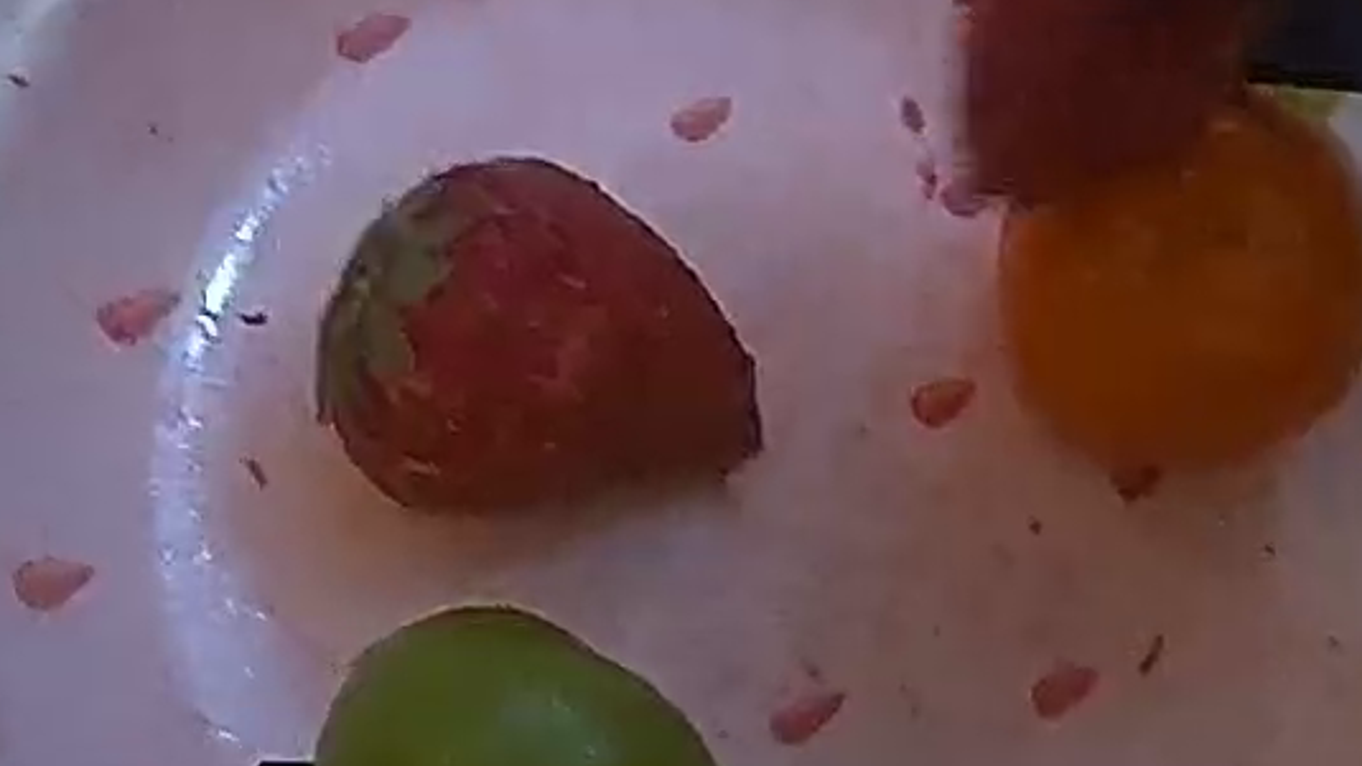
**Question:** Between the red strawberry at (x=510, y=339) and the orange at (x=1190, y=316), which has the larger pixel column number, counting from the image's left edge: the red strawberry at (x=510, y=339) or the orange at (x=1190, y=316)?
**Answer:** the orange

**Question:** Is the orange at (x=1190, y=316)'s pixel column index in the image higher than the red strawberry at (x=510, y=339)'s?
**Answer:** yes

